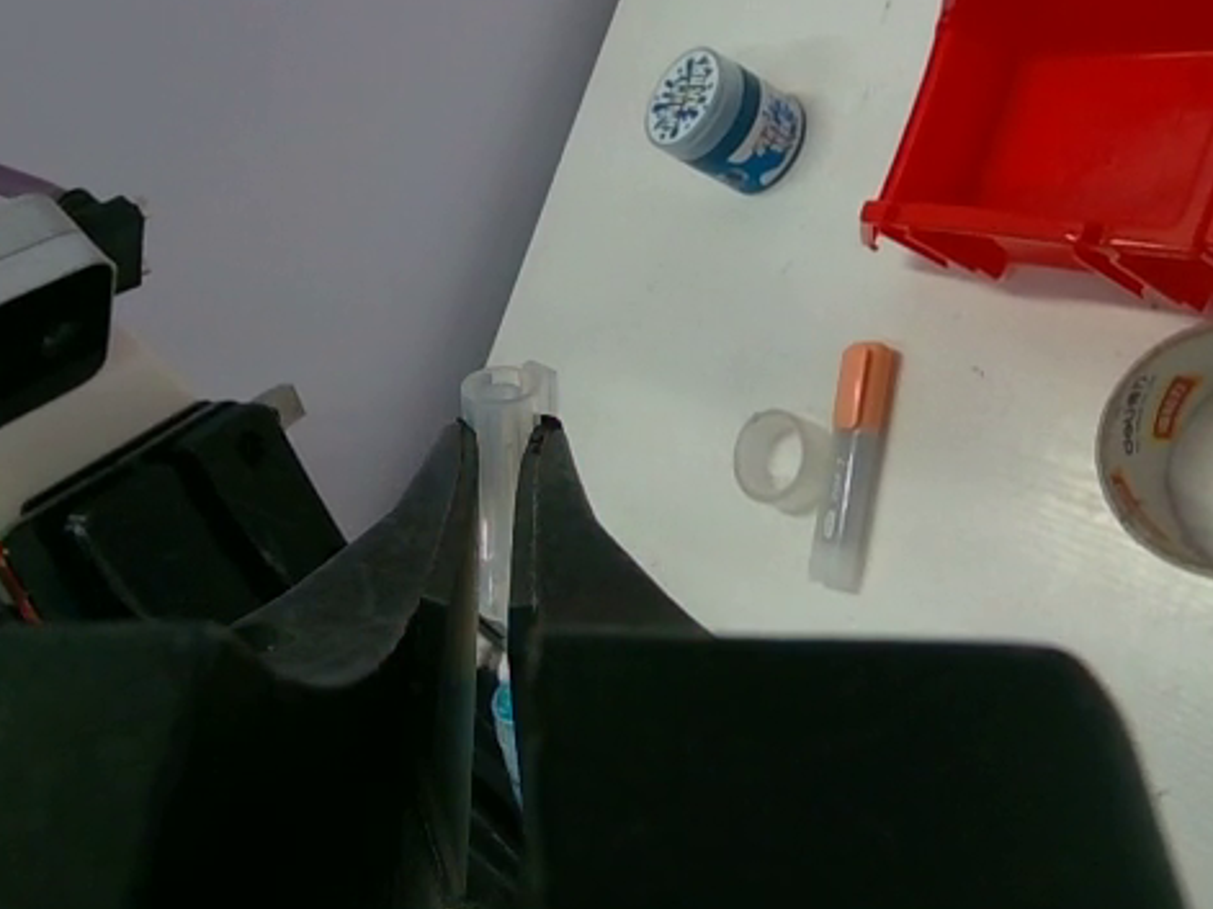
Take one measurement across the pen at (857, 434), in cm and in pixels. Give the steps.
True span ≈ 11.8 cm
Opposite edges: (832, 589), (873, 342)
Span in the image = √((873 − 832)² + (589 − 342)²) = 250 px
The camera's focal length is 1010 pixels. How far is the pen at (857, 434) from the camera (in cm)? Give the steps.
Distance = focal length × true span ÷ span in the image = 1010 × 11.8 ÷ 250 = 47.7 cm
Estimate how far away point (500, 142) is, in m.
0.853
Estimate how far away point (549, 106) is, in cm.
87.1
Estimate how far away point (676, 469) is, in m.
0.593
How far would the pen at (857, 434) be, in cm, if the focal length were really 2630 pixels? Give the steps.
Distance = focal length × true span ÷ span in the image = 2630 × 11.8 ÷ 250 = 124.1 cm
